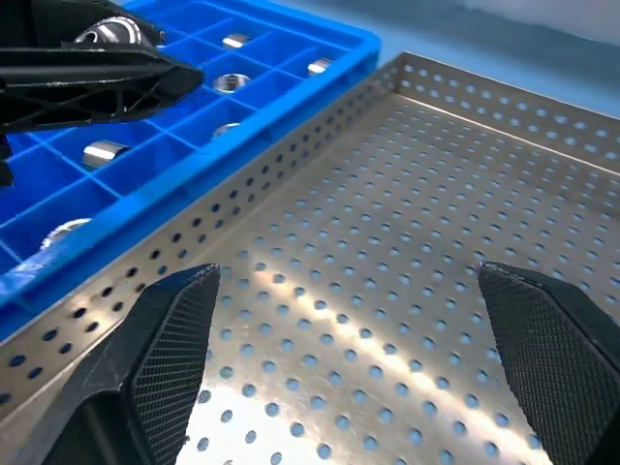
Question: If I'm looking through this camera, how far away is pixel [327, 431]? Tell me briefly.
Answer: 19.5 cm or so.

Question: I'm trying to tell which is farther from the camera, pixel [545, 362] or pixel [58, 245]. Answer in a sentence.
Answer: Pixel [58, 245] is deeper.

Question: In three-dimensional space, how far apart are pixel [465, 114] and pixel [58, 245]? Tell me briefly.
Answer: Somewhere around 34.9 cm.

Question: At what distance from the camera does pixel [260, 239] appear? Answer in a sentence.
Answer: The camera is 27.5 cm from pixel [260, 239].

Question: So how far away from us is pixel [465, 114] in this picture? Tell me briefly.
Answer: Somewhere near 36.7 cm.

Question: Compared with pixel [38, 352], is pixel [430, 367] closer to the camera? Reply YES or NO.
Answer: NO.

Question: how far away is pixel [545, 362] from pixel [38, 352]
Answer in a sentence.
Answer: That's roughly 21.3 cm.

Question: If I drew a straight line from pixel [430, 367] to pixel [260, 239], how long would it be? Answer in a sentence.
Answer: That's roughly 13.9 cm.

